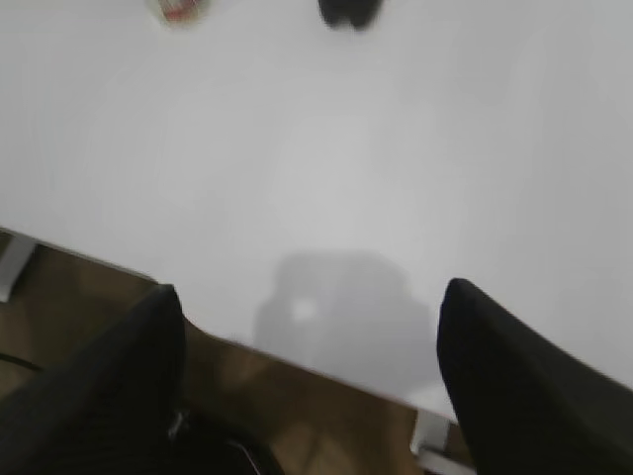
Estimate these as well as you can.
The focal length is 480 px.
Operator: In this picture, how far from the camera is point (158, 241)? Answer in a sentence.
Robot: From where the picture was taken, point (158, 241) is about 13.4 in away.
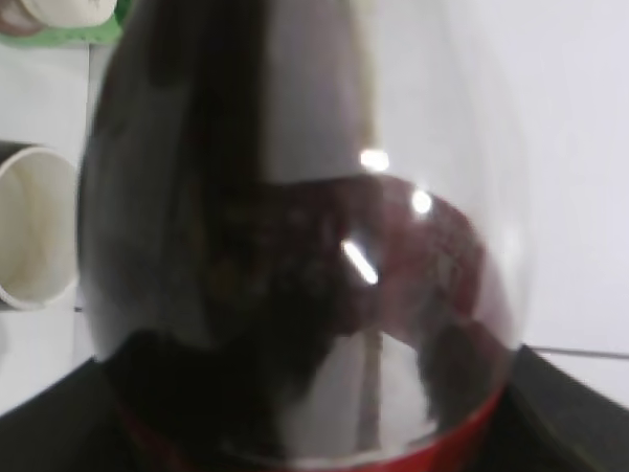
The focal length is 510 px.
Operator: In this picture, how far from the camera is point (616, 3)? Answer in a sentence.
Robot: From where the picture was taken, point (616, 3) is about 16.5 in away.
